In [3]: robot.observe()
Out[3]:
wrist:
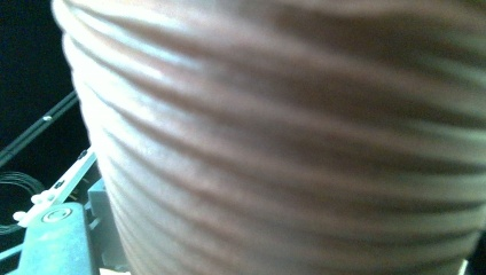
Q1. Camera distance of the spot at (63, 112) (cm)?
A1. 105 cm

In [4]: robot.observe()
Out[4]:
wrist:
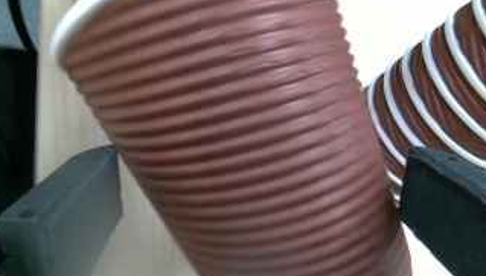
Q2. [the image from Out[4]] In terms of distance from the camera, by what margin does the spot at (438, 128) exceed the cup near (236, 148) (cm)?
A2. 10 cm

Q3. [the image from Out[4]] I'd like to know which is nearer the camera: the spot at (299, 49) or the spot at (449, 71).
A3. the spot at (299, 49)

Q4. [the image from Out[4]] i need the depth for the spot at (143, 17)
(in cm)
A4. 8 cm

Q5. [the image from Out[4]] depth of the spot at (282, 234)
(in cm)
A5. 8 cm

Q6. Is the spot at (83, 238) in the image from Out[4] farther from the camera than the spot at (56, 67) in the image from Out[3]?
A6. no

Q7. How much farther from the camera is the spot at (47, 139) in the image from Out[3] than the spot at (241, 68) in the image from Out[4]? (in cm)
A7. 95 cm

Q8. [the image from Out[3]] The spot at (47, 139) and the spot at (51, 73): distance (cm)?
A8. 27 cm

